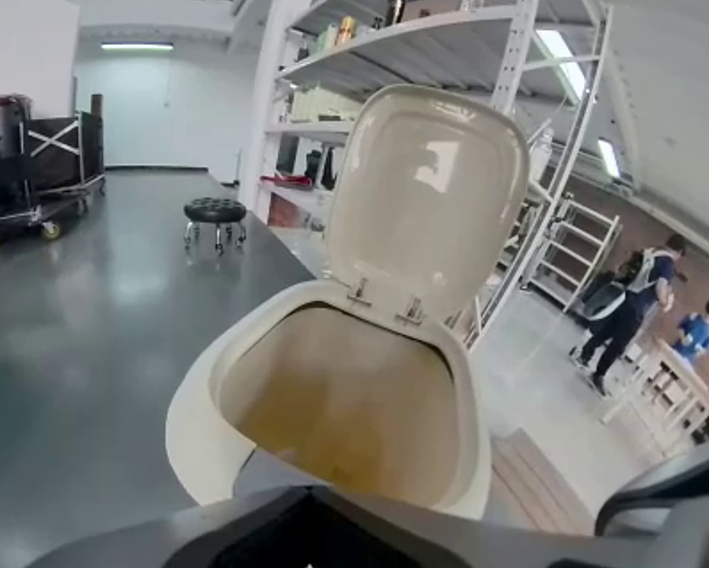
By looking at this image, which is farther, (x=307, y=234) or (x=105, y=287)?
(x=307, y=234)

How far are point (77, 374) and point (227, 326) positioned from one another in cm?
46.8

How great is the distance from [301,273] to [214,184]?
9.670ft

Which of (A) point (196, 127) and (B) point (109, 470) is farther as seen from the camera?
(A) point (196, 127)

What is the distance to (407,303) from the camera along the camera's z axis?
0.314m

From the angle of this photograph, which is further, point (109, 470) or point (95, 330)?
point (95, 330)

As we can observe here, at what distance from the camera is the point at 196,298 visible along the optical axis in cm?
90.3

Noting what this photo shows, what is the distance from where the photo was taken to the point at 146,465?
1.127 feet

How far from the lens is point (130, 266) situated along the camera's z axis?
0.986 m

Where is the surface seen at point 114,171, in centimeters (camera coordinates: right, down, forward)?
(-381.7, -214.9, 348.9)

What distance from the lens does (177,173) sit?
12.612 feet

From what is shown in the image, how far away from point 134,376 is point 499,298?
4.686 feet

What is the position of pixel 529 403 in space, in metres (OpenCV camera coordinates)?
(1.199, 0.720, 1.563)

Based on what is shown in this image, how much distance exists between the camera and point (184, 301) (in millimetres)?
860

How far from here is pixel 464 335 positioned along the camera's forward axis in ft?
4.381

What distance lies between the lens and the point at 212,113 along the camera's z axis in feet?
13.812

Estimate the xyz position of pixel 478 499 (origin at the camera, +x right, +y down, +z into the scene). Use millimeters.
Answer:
(79, 119, 122)

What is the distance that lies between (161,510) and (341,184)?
0.588m

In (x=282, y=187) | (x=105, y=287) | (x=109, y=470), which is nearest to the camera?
(x=109, y=470)

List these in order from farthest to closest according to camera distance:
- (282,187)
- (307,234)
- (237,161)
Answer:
(237,161) → (307,234) → (282,187)

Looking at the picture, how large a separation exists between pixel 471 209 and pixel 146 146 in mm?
5594

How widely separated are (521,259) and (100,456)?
60.91 inches

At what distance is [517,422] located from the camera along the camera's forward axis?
133.7 cm
